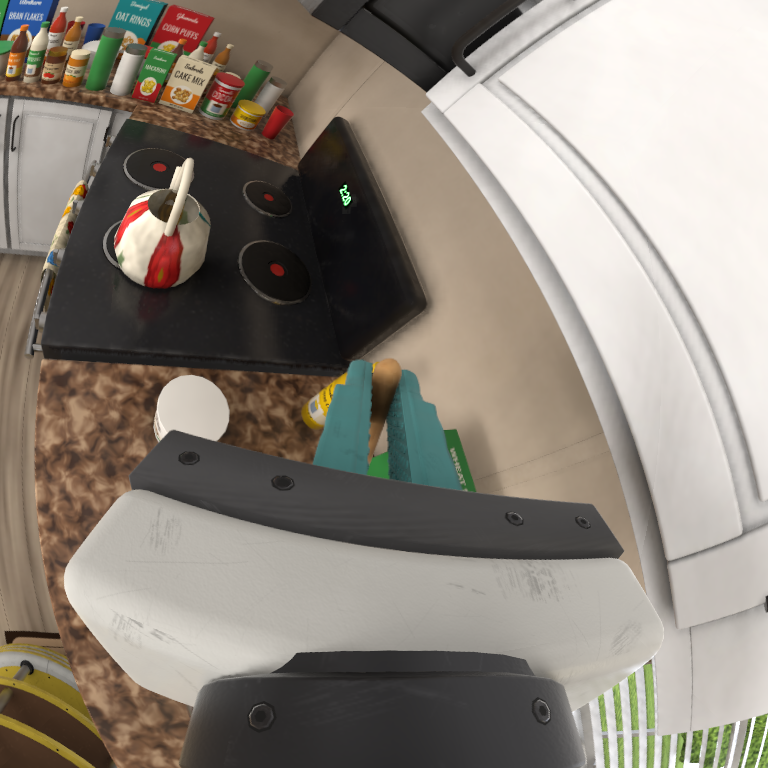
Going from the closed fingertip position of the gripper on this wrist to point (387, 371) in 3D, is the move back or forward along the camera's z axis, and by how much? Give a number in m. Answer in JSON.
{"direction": "back", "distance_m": 0.034}

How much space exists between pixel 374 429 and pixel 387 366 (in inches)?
1.59

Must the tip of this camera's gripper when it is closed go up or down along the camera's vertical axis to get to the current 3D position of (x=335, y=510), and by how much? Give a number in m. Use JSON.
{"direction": "down", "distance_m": 0.023}

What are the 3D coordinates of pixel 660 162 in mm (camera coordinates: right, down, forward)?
(153, -123, 125)

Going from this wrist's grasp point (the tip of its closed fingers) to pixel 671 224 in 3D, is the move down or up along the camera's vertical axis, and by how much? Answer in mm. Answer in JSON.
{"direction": "up", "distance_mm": 84}

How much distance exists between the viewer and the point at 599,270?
15.9 centimetres

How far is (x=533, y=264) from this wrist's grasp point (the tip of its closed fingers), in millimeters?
130

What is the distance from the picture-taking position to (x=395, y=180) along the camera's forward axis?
734 millimetres

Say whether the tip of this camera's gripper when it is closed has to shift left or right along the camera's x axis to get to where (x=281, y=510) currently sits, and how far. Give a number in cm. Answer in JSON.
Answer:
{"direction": "left", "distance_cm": 1.6}

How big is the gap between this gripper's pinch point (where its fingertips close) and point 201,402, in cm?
37.7

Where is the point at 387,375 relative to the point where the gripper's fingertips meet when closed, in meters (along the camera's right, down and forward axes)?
(0.004, -0.005, -0.033)

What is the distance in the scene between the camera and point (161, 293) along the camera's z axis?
0.541m

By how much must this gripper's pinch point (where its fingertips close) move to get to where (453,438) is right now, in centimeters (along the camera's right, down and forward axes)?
(10.1, 7.6, 30.3)

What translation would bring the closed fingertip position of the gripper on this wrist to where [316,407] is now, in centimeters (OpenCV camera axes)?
(-12.0, 4.1, 44.2)

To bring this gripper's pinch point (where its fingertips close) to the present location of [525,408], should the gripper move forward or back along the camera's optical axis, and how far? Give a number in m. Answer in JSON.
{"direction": "forward", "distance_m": 0.324}

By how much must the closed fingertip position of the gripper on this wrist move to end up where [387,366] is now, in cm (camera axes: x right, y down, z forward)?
(0.4, -0.9, -3.4)

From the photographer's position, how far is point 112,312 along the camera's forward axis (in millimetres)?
461

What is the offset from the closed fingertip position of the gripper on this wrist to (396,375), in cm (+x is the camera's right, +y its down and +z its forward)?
(0.8, -0.5, -3.2)
